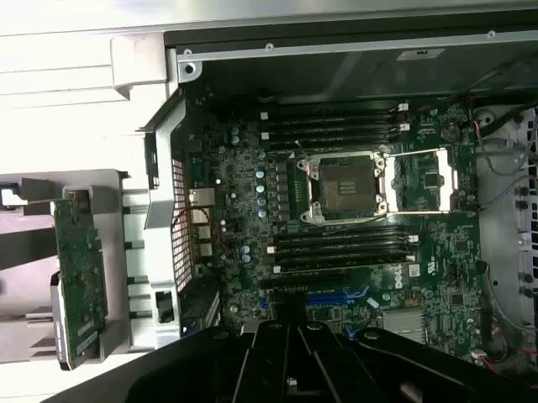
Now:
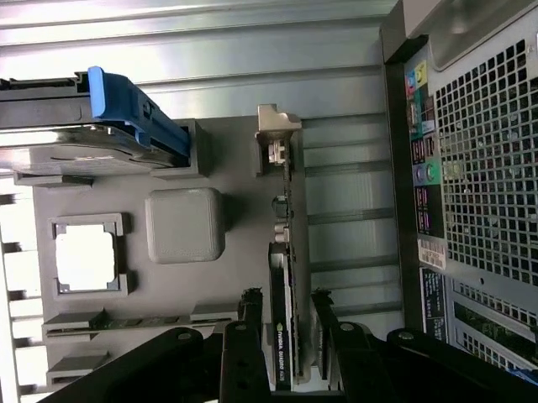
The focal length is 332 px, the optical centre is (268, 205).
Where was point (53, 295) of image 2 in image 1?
out of view
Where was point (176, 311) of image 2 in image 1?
[26, 311]
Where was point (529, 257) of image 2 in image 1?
hidden
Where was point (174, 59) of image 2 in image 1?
[29, 126]
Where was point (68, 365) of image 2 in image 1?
out of view
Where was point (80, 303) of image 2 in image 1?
out of view
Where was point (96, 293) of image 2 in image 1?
out of view
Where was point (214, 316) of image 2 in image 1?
[44, 314]
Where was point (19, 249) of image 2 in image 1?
out of view
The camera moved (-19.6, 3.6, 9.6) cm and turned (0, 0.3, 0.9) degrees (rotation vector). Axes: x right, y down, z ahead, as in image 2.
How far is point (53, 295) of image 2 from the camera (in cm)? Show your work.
Same point in image 1: out of view, so can't triangulate
Depth ≈ 25.3 cm
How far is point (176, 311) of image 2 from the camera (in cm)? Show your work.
Same point in image 1: (26, 311)
Lens distortion: small
Without the rotation = (26, 311) rotated by (0, -0.3, -0.9) degrees = (25, 315)
Shift in x = 25 − 176 = -151 px
Pixels from centre = 25 − 268 = -243 px
Depth = (focal length × move right − pixels from centre × move ahead) ÷ shift = (332 × (-19.6) − (-243) × 9.6) ÷ (-151) = (-6507.2 − (-2332.8)) ÷ (-151) = -4174.4 ÷ (-151) = 27.6 cm
